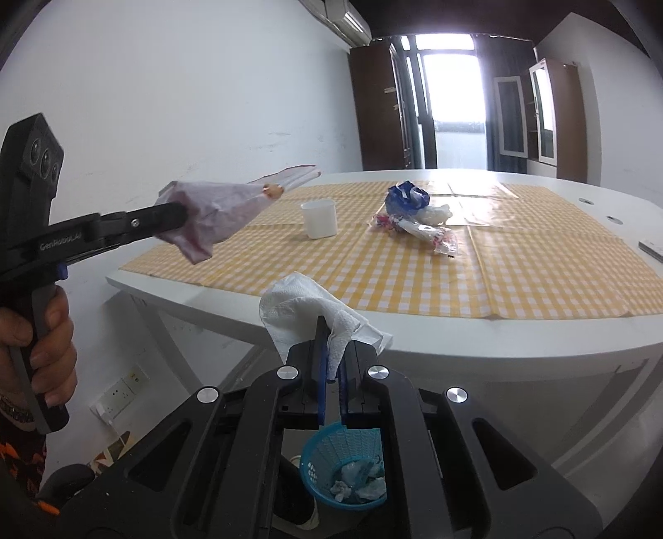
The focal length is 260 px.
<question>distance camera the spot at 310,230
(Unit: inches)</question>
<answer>17.9 inches</answer>
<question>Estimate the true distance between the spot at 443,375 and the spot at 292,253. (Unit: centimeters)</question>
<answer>30.2 centimeters</answer>
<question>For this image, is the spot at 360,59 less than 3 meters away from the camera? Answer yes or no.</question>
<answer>yes</answer>
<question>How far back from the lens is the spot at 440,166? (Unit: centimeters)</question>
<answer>322.8 centimeters</answer>
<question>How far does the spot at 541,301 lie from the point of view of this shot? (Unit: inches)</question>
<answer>8.0 inches</answer>
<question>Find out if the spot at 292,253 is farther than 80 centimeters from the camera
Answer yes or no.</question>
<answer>no</answer>
